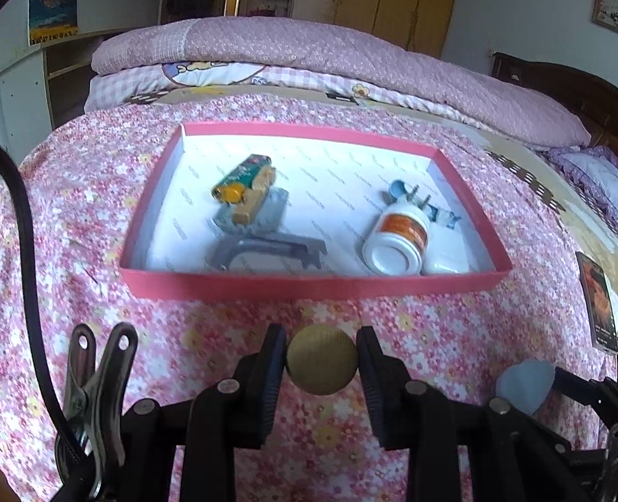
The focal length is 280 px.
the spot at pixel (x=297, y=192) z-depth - 23.7 centimeters
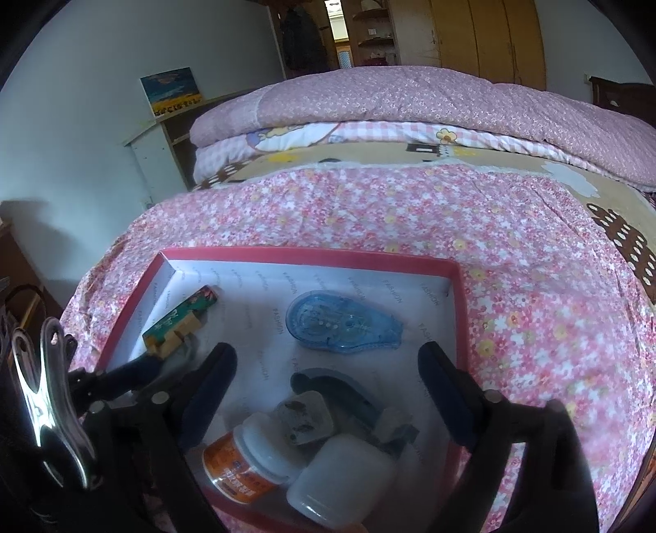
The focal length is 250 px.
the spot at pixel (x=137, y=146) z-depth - 99.7 centimeters
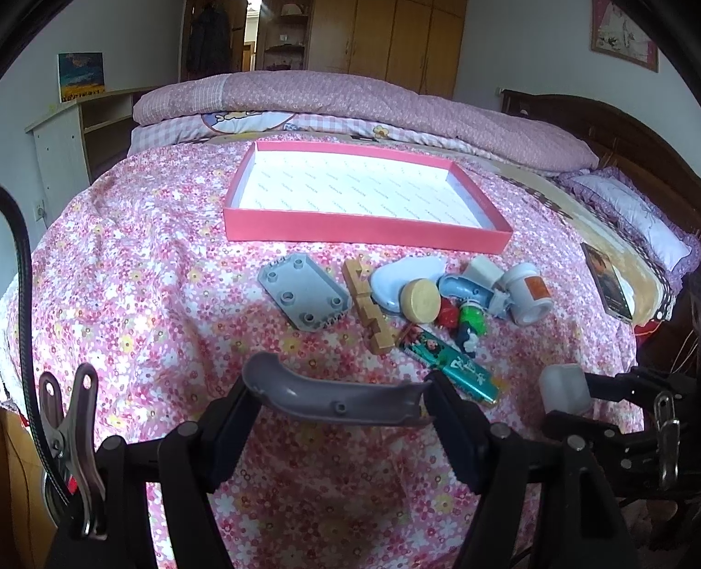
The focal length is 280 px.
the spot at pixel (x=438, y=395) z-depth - 9.7 centimeters
